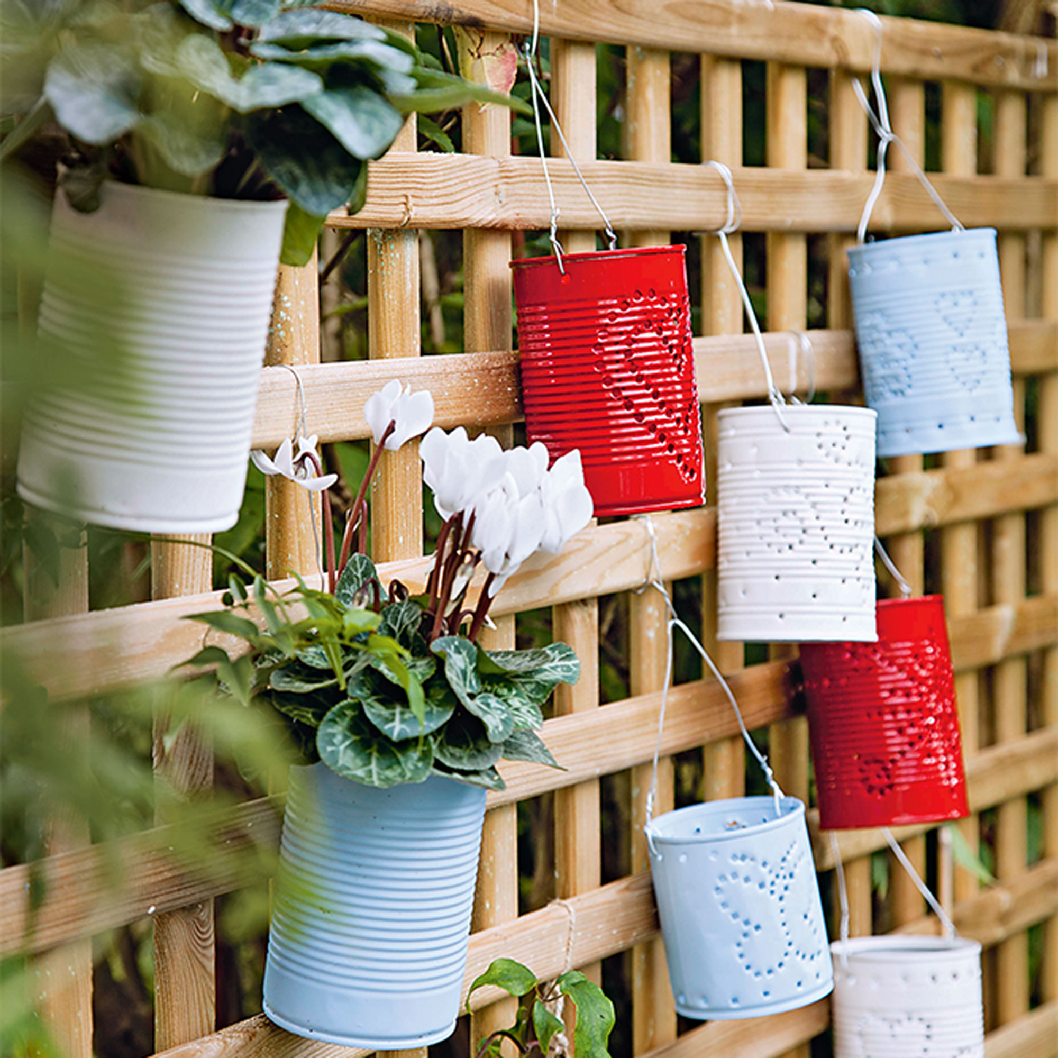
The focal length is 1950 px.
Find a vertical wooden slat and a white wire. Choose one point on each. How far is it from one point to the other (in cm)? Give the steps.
Vertical wooden slat: at (573, 618), depth ≈ 90.2 cm
White wire: at (667, 676), depth ≈ 93.1 cm
Gap across the image ≈ 5.4 cm
Depth gap = 93.1 - 90.2 = 2.9 cm
Total distance = √(gap across the image² + depth gap²) = √(5.4² + 2.9²) = 6.1 cm
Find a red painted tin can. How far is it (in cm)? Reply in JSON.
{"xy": [612, 372], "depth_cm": 81.3}
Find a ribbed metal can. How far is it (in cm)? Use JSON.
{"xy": [161, 359], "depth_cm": 64.4}
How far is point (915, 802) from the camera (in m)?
0.942
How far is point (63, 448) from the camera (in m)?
0.639
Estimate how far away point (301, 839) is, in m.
0.745
